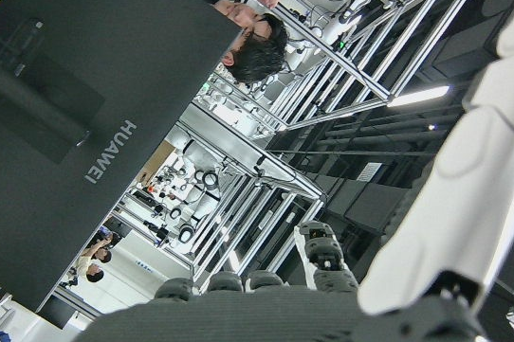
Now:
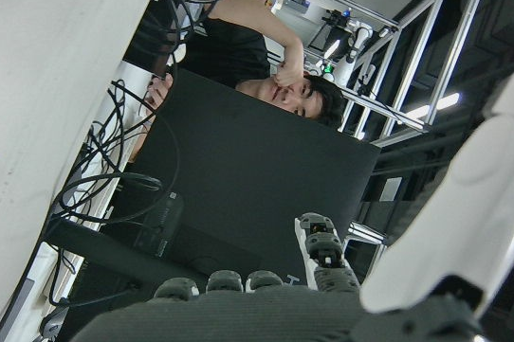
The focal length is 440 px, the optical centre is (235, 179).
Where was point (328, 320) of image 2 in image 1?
on the gripper
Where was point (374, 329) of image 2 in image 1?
on the gripper
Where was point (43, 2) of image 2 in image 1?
out of view
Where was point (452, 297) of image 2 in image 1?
on the gripper
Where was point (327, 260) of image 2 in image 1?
on the gripper
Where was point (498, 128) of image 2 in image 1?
on the gripper
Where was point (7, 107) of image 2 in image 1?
out of view
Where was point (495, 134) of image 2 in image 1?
on the gripper
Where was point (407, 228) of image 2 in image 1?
on the gripper
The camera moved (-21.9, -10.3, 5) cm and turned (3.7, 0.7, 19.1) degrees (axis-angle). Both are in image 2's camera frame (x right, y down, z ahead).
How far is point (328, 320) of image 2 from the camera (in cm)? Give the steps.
Same point in image 1: it moves with the camera, so can't triangulate
Estimated depth ≈ 8.7 cm
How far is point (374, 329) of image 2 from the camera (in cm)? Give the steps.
Same point in image 1: it moves with the camera, so can't triangulate
Estimated depth ≈ 7.6 cm
